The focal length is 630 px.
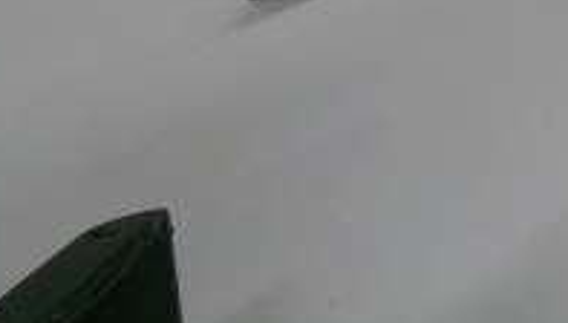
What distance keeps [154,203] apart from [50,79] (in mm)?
45

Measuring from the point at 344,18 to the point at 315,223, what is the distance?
0.064 meters

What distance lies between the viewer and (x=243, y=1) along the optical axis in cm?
17.4

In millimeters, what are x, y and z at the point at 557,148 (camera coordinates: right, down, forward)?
(65, -3, 141)

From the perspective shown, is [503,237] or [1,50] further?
[1,50]

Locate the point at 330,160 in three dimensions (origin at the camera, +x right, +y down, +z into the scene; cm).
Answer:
(1.1, 0.0, 14.1)

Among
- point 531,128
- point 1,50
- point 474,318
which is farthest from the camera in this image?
point 1,50

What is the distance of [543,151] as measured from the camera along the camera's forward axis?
0.459ft

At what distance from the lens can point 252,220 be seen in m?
0.133

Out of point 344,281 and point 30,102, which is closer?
point 344,281

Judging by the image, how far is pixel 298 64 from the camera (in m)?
0.159

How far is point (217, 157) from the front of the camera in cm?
14.3

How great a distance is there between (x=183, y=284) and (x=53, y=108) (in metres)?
0.056

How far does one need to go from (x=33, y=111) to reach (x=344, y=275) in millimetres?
81

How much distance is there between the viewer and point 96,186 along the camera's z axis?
0.140 metres

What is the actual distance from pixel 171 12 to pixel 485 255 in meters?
0.102

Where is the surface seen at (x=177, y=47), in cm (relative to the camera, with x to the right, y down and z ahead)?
(-2.6, -2.8, 16.4)

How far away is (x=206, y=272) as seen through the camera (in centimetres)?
12.6

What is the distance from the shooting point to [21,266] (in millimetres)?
129

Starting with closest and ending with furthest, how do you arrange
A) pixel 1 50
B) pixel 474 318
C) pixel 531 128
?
pixel 474 318
pixel 531 128
pixel 1 50

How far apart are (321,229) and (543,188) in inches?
2.01

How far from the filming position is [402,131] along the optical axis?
0.146 meters

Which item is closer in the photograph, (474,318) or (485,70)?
(474,318)
